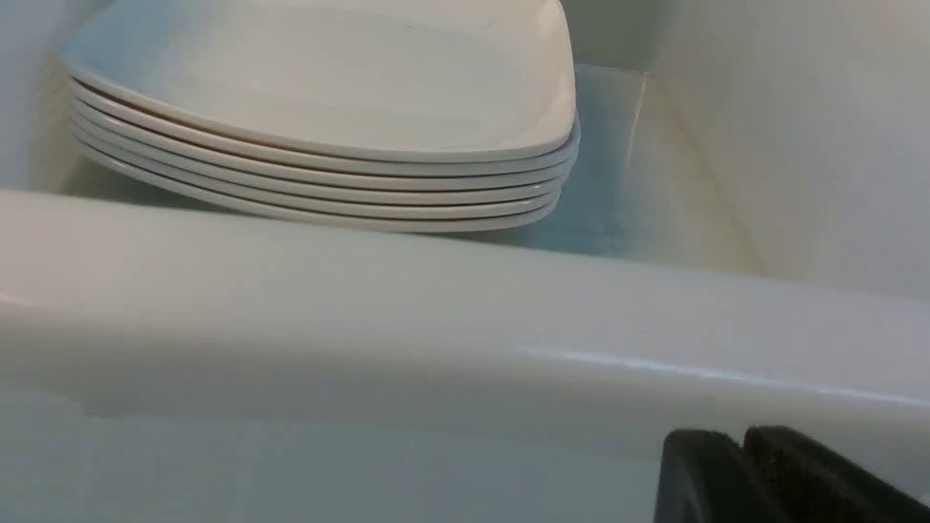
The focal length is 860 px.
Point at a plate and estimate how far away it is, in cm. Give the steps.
Position in the image: (297, 49)
Endpoints: (100, 13), (574, 94)
Size in pixels = √((574 - 100)² + (94 - 13)²) = 481 px
Physical size ≈ 23.3 cm
Distance from the camera = focal length · physical size / size in pixels = 860 · 23.3 / 481 = 41.7 cm
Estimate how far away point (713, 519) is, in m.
0.094
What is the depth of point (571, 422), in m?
0.136
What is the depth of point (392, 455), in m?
0.149
